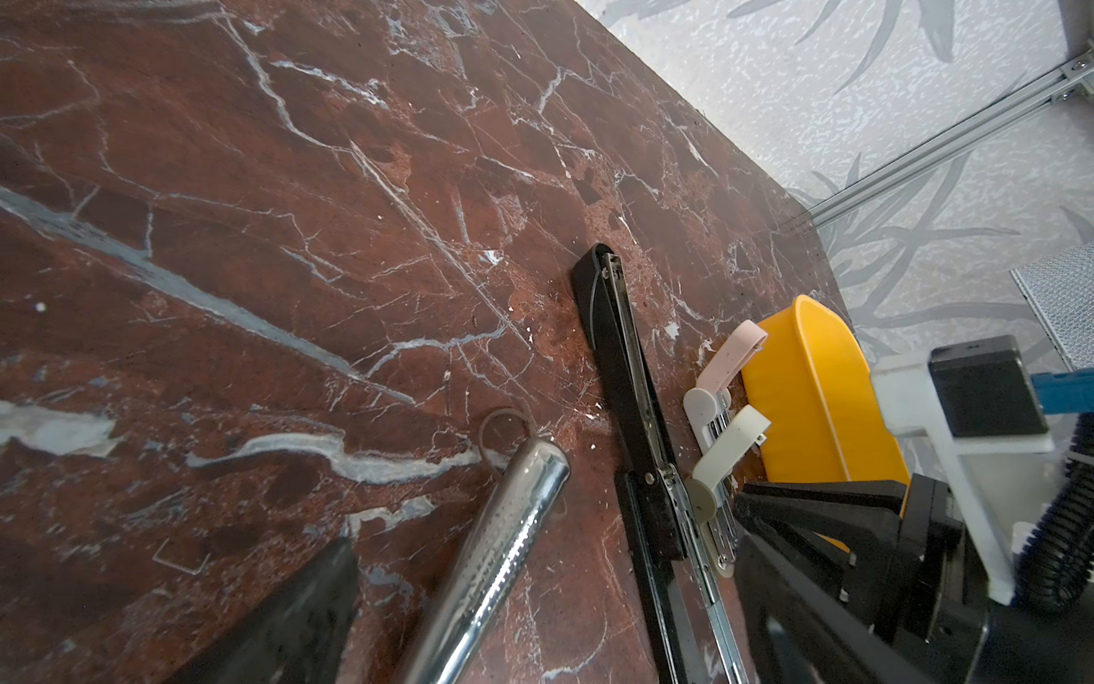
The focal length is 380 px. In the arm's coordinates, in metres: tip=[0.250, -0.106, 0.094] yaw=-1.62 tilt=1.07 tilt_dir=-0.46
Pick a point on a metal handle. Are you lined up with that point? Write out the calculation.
Metal handle: at (503, 545)
Spot straight below the gripper: (415, 559)
Gap right in the picture ≈ 0.023 m
Gap up in the picture ≈ 0.004 m
Picture right, in the arm's axes = (cos(yaw), sin(yaw)) = (cos(-1.62), sin(-1.62)) = (-0.049, -0.999)
Picture up, in the arm's axes = (-sin(yaw), cos(yaw)) = (0.999, -0.049)
Move = gap right · picture right + gap up · picture up = 0.023 · (-0.049, -0.999) + 0.004 · (0.999, -0.049) = (0.003, -0.023) m
New position = tip + move = (0.250, -0.106) + (0.003, -0.023) = (0.253, -0.129) m
Length of the move = √(0.003² + (-0.023)²) = 0.023 m
Lined up (within 0.02 m)? 0.023 ≥ 0.02, so no
